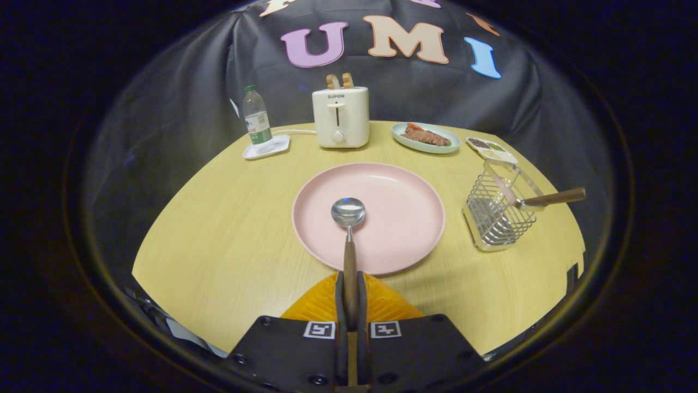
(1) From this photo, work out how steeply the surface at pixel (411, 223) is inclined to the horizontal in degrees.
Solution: 3
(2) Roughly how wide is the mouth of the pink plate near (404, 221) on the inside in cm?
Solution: 20
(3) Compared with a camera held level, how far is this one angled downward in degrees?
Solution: 43
